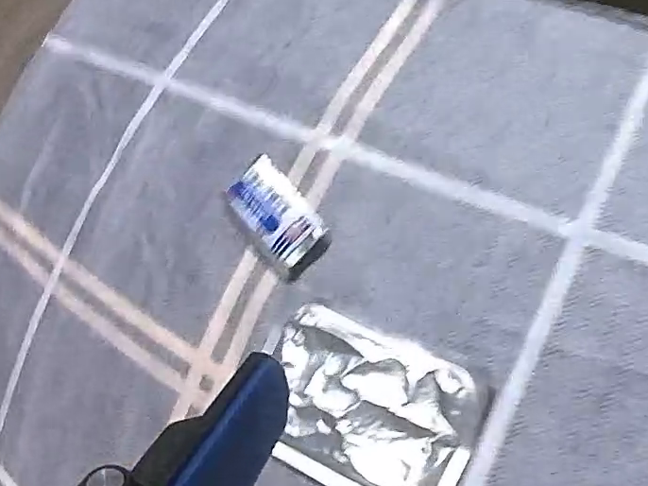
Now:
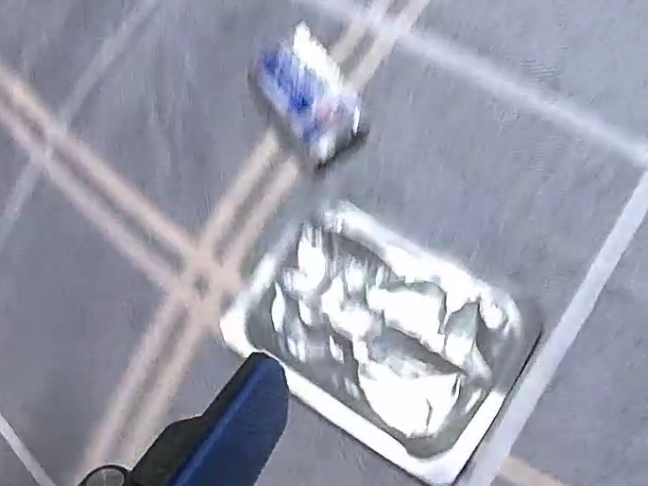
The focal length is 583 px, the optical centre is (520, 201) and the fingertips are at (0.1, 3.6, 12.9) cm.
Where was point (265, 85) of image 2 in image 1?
[238, 207]
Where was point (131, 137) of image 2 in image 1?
[129, 262]
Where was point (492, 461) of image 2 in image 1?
out of view
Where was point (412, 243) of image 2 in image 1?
[376, 331]
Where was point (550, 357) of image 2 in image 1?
[504, 413]
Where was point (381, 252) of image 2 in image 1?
[351, 340]
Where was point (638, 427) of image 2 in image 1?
[588, 464]
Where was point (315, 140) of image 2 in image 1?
[285, 252]
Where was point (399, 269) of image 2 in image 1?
[367, 353]
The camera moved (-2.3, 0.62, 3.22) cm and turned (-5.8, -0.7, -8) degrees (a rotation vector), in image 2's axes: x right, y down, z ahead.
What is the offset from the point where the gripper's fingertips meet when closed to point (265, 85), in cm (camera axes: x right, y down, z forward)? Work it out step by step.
Match in image 1: (238, 207)
Lens distortion: too large to triangulate
Depth ≈ 20.8 cm
Right of the camera ≈ -9.9 cm
Down from the camera ≈ -4.5 cm
From the fingertips = (right, down, depth) - fingertips = (-9.9, -4.5, 20.8) - (0.1, 3.6, 12.9) = (-10.0, -8.1, 7.9) cm
Would the fingertips close on that exact spot? no
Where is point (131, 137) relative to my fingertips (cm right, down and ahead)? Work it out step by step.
Match in image 1: (129, 262)
Lens distortion: too large to triangulate
Depth ≈ 21.1 cm
Right of the camera ≈ -16.9 cm
Down from the camera ≈ -2.8 cm
From the fingertips = (right, down, depth) - fingertips = (-16.9, -2.8, 21.1) - (0.1, 3.6, 12.9) = (-17.0, -6.4, 8.2) cm
Would the fingertips close on that exact spot? no
